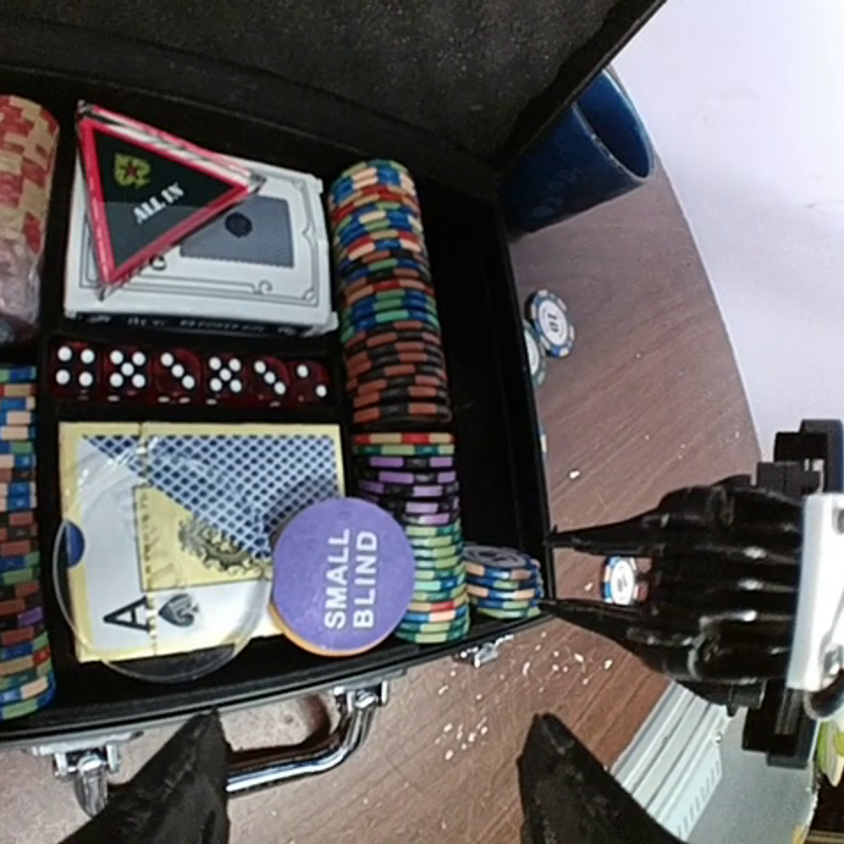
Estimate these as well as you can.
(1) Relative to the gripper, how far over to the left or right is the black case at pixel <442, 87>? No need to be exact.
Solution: 28 millimetres right
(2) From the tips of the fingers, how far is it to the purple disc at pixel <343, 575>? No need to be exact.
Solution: 82 millimetres
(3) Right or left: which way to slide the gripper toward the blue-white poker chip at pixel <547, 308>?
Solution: right
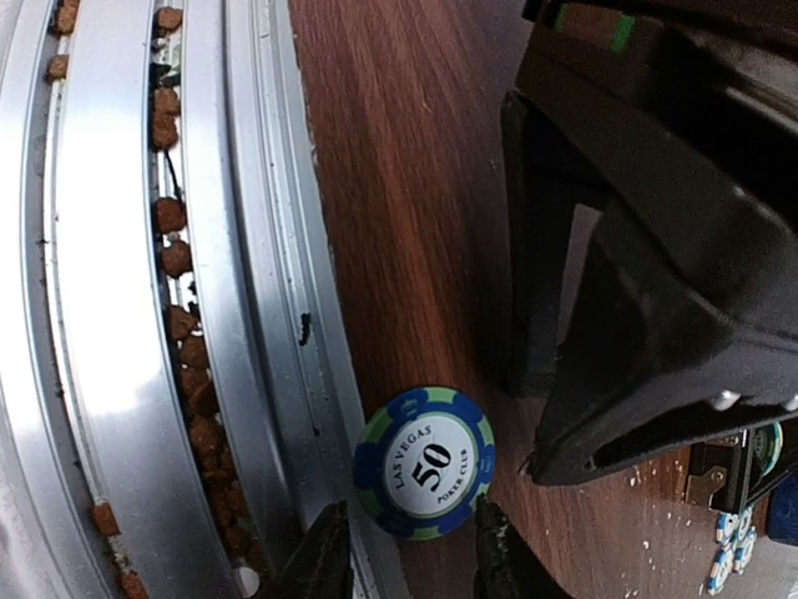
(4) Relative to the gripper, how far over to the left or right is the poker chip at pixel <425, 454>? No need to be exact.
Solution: 3 millimetres right
